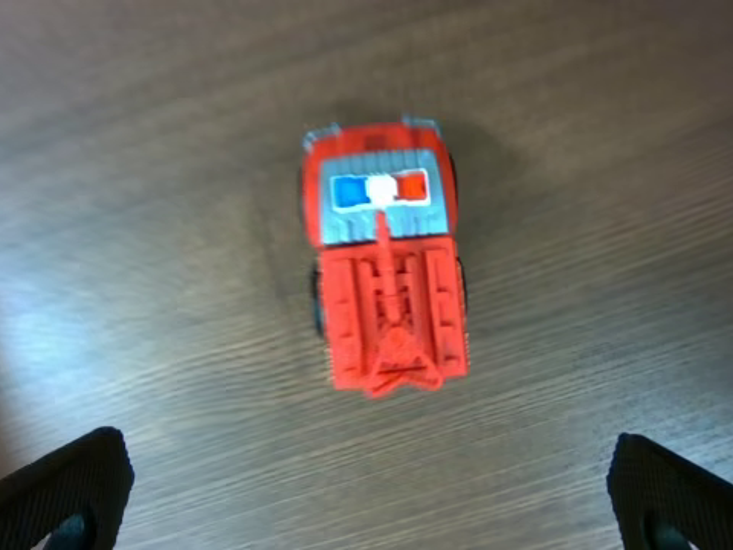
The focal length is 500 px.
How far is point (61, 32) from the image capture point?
225mm

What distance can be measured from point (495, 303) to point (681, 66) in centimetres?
13.8

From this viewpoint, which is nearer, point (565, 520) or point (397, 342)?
point (397, 342)

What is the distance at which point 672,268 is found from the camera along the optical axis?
0.748 feet

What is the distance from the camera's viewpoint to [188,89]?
226 millimetres

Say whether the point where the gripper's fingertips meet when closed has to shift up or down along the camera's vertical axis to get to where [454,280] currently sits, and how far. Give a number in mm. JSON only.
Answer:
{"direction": "up", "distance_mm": 33}

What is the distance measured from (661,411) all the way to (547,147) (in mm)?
135

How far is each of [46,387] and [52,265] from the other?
0.058 meters

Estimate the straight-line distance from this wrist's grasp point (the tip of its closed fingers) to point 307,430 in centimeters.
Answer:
14.5

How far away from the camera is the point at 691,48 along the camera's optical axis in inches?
8.81

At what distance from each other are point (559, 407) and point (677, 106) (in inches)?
5.86

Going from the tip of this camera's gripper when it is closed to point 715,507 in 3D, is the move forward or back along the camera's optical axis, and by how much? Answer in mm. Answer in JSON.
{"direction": "back", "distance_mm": 28}

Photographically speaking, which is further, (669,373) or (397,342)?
(669,373)

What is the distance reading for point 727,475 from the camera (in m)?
0.232

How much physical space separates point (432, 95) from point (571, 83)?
64mm

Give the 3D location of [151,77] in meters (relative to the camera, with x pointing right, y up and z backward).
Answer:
(-0.098, 0.091, -0.225)

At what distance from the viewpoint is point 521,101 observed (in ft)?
0.738

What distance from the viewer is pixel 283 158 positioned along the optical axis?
0.227 metres

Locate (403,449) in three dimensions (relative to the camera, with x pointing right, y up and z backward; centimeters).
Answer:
(1.7, -8.2, -23.2)

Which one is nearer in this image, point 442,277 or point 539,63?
point 442,277

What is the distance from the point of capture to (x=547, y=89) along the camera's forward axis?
0.737 ft

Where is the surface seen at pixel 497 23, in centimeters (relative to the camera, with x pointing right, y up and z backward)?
(5.9, 11.4, -22.4)

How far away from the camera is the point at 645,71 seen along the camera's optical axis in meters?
0.224

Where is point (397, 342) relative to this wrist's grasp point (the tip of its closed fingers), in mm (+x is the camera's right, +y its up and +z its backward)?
(10, 13, -61)

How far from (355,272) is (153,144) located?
0.425 feet
